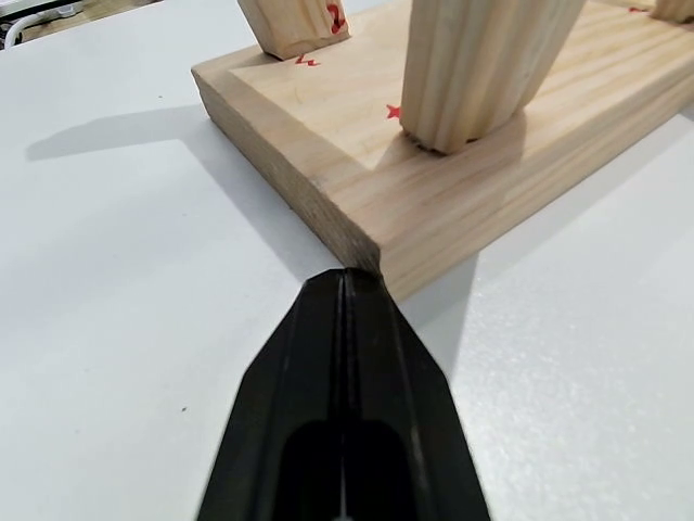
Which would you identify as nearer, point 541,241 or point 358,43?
point 541,241

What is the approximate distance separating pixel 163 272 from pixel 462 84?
11.0cm

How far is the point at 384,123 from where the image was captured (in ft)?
0.37

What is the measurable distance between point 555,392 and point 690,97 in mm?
167

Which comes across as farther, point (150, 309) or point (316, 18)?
point (316, 18)

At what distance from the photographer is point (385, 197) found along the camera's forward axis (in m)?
0.09

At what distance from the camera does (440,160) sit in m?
0.10

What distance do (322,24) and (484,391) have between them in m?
0.17

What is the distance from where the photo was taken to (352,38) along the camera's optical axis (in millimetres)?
171

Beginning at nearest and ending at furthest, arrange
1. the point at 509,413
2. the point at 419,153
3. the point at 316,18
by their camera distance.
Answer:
the point at 509,413, the point at 419,153, the point at 316,18

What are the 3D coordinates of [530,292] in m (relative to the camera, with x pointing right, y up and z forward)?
(0.057, -0.007, 0.100)

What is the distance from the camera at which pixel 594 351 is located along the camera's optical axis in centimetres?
8.9

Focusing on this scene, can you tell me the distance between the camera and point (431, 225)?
3.25 inches

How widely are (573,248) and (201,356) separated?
0.406ft

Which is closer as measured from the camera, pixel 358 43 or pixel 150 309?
pixel 150 309

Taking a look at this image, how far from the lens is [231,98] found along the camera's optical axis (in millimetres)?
141

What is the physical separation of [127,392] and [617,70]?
199 mm

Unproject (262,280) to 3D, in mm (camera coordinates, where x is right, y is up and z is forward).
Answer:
(-28, -4, 111)

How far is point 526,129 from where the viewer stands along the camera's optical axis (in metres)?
0.10

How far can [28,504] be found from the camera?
0.07 metres

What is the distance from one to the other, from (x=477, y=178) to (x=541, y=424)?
0.211 feet

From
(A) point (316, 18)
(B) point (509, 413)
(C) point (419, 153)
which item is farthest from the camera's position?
(A) point (316, 18)

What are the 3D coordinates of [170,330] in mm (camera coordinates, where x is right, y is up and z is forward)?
(-54, -19, 102)
